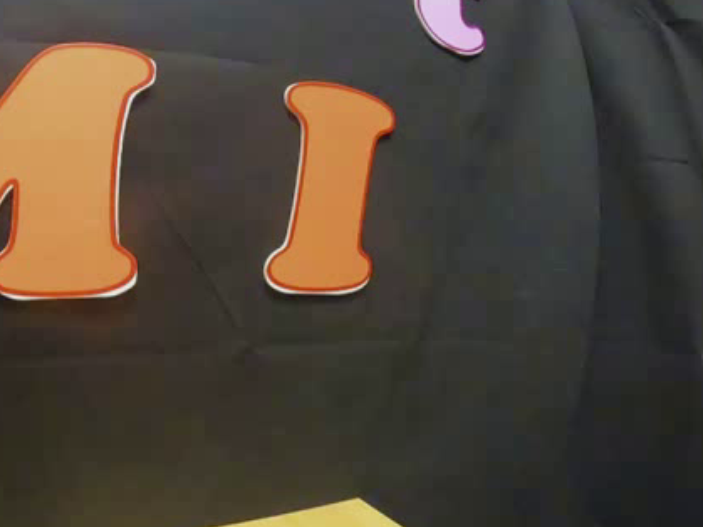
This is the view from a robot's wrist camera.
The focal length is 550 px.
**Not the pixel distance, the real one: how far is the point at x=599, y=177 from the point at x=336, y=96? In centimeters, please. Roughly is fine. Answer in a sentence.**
The distance separating the point at x=599, y=177 and the point at x=336, y=96 is roughly 56 cm.

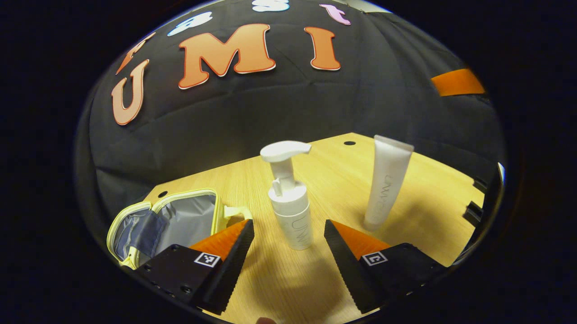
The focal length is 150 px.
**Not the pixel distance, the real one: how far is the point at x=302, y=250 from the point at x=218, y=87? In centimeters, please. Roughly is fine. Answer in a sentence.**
The distance separating the point at x=302, y=250 and the point at x=218, y=87 is roughly 59 cm.

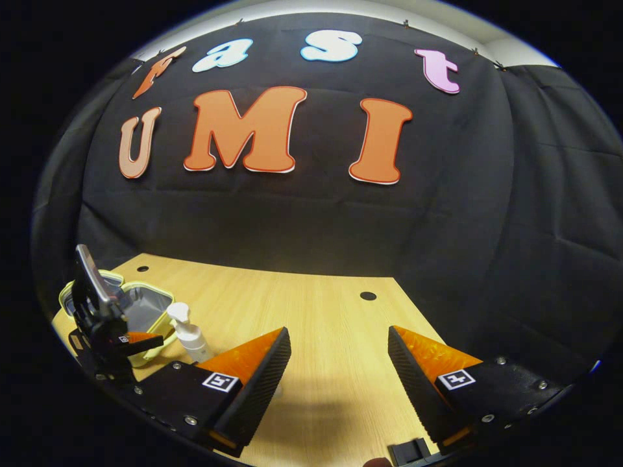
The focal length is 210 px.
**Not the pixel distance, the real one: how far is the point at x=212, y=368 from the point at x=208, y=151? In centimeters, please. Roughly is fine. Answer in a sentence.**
The distance separating the point at x=212, y=368 and the point at x=208, y=151 is roughly 66 cm.

